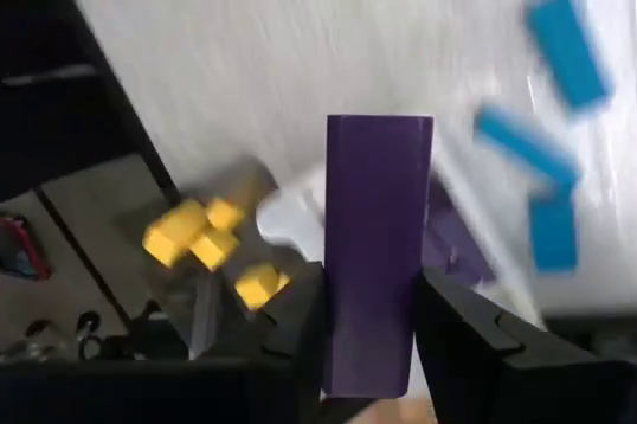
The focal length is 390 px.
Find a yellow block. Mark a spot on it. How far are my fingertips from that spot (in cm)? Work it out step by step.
Where the fingertips would meet: at (369, 280), depth ≈ 10.9 cm
Yellow block: at (174, 230), depth ≈ 36.3 cm
Ahead = object depth - fingertip depth = 36.3 - 10.9 = 25.4 cm
Right of the fingertips ≈ -15.9 cm
Down from the fingertips ≈ -0.4 cm
Distance = sqrt(ahead^2 + right^2 + down^2) = sqrt(25.4^2 + (-15.9)^2 + (-0.4)^2) = 30.0 cm
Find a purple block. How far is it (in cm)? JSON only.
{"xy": [377, 143], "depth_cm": 8.5}
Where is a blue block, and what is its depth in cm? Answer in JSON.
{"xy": [553, 23], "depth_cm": 22.7}
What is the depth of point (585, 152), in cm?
26.4
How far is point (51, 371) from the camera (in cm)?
3.4
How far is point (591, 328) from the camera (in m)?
0.315
